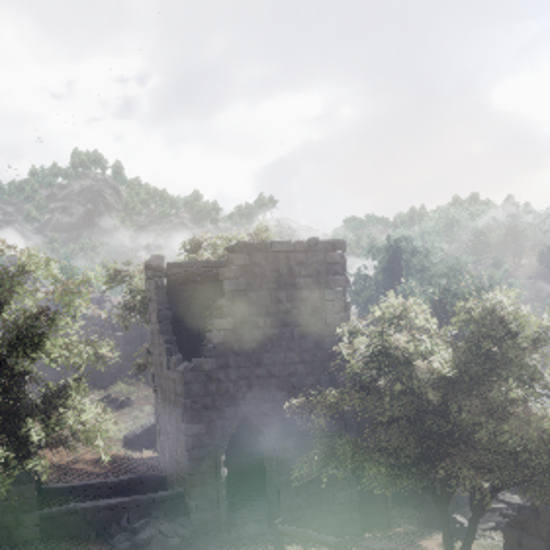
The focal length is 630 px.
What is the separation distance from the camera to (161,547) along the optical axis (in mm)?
18134

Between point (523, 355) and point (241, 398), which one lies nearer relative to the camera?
point (523, 355)

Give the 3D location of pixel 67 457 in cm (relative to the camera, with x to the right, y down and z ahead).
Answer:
(-997, 885, 2857)

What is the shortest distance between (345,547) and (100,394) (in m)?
39.6

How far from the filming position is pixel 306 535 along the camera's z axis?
14114 millimetres

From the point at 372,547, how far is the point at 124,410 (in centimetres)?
2897

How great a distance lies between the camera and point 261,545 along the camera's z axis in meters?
18.0

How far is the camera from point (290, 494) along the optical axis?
20.5 m

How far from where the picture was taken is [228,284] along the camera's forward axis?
20429 millimetres

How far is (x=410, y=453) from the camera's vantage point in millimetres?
14010

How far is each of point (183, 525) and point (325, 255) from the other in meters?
10.2

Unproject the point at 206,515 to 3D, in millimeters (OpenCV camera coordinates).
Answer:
(-2266, 7949, 19390)

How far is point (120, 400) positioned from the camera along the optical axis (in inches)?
1878

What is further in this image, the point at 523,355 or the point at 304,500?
the point at 304,500

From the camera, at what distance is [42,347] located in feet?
39.6

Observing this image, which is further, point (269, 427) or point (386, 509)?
point (386, 509)

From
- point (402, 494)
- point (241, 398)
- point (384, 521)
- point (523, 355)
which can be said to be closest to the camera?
point (523, 355)

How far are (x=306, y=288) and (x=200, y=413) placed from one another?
5.54 meters

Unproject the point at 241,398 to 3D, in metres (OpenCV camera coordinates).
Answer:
(-1.14, 4.21, 20.27)

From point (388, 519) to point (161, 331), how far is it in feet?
36.5

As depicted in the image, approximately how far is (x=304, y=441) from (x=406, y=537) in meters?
5.27

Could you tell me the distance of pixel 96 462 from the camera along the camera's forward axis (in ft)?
92.7

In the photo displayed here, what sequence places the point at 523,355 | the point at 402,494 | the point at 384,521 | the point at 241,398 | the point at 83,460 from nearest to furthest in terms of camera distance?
the point at 523,355 → the point at 241,398 → the point at 384,521 → the point at 402,494 → the point at 83,460
